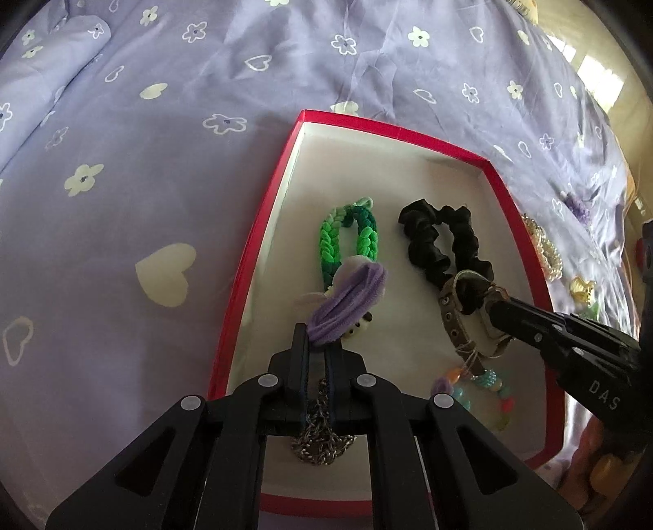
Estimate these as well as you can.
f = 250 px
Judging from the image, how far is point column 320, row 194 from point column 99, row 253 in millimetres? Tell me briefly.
Around 162 mm.
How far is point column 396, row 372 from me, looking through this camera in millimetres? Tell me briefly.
Around 122 mm.
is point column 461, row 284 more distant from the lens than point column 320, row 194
No.
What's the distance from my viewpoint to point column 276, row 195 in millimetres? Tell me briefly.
160 mm, roughly.
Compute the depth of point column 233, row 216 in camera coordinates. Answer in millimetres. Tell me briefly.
I'd say 150 mm.
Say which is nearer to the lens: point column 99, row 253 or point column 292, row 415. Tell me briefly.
Point column 292, row 415 is in front.
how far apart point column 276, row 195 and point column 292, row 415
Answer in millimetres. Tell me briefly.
Just about 132 mm.
